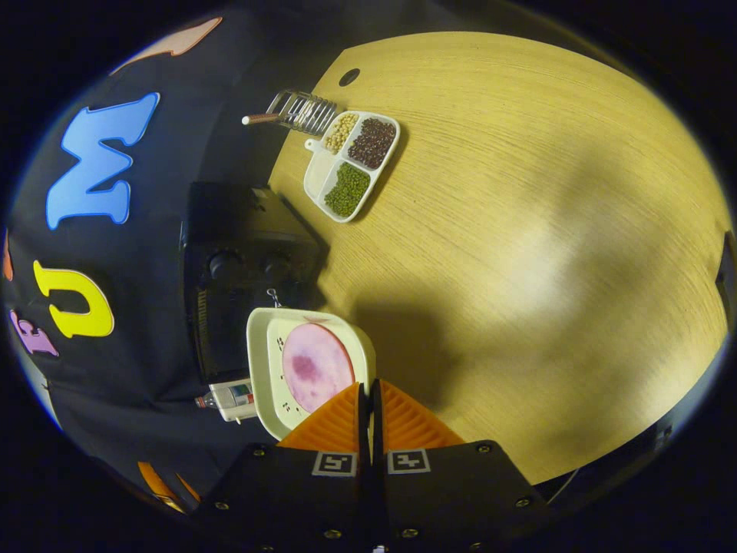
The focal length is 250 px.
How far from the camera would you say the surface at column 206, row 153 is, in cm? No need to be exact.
35 centimetres
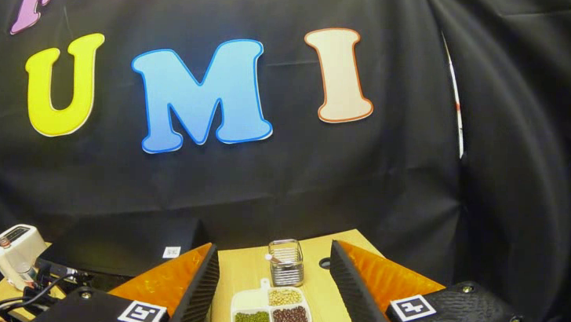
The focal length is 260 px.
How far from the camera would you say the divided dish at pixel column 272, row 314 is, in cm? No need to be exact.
42 centimetres
